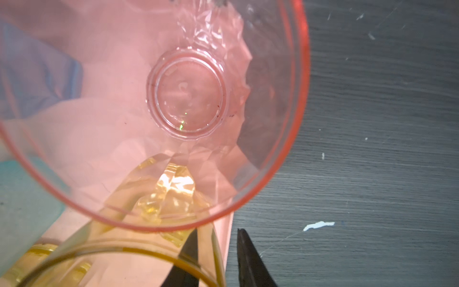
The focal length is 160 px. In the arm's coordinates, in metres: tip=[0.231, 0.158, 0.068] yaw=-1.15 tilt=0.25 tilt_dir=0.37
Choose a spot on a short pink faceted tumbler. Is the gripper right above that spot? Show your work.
Short pink faceted tumbler: at (153, 95)
Going straight down, the gripper lands at: (218, 188)
Gap right in the picture ≈ -0.052 m
Gap up in the picture ≈ 0.078 m
Picture right, in the arm's axes = (cos(yaw), sin(yaw)) = (cos(-1.15), sin(-1.15)) = (0.408, -0.913)
Picture up, in the arm's axes = (-sin(yaw), cos(yaw)) = (0.913, 0.408)
Move = gap right × picture right + gap up × picture up = -0.052 × (0.408, -0.913) + 0.078 × (0.913, 0.408) = (0.050, 0.079) m
Goal = tip + move = (0.231, 0.158) + (0.050, 0.079) = (0.281, 0.237) m
Length of the move = √(0.050² + 0.079²) = 0.093 m
Lined up (within 0.02 m)? 0.093 ≥ 0.02, so no
